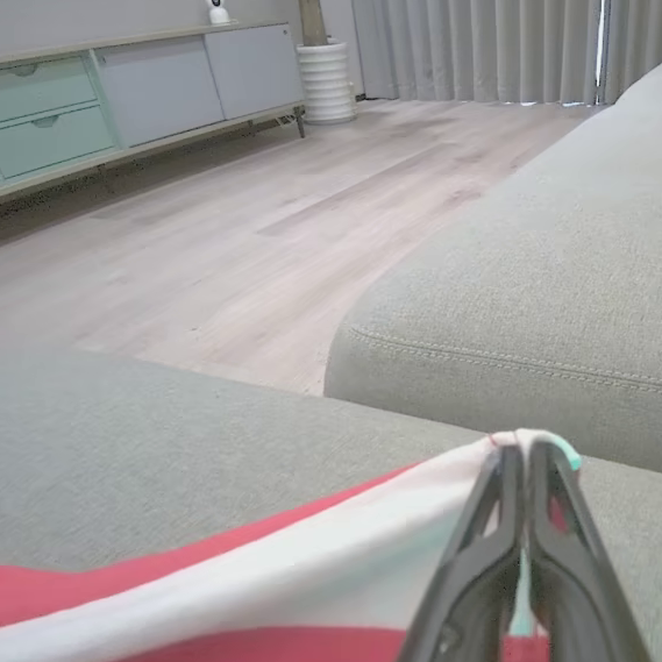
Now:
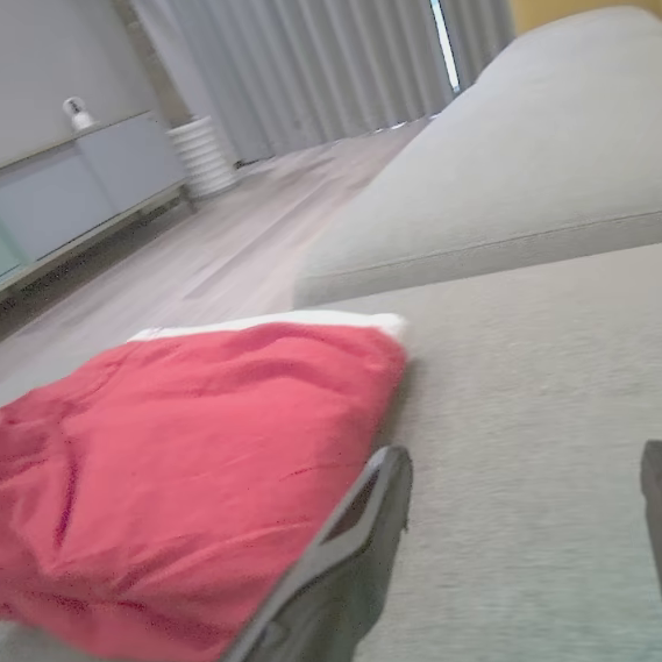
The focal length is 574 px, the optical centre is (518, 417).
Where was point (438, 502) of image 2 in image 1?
out of view
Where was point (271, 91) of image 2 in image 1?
[413, 33]
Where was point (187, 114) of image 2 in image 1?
[324, 35]
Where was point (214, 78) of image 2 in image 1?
[361, 5]
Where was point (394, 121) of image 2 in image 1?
[526, 98]
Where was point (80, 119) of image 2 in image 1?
[218, 13]
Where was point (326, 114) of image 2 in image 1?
[460, 71]
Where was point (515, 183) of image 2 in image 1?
[634, 295]
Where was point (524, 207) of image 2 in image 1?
[636, 339]
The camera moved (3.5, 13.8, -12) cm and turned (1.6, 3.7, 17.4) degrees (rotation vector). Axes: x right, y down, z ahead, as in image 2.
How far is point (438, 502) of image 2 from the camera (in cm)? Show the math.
In image 1: out of view, so can't triangulate
Depth: about 20.3 cm
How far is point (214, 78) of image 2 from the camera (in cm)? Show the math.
In image 1: (361, 5)
Lens distortion: too large to triangulate
Depth: about 344.7 cm
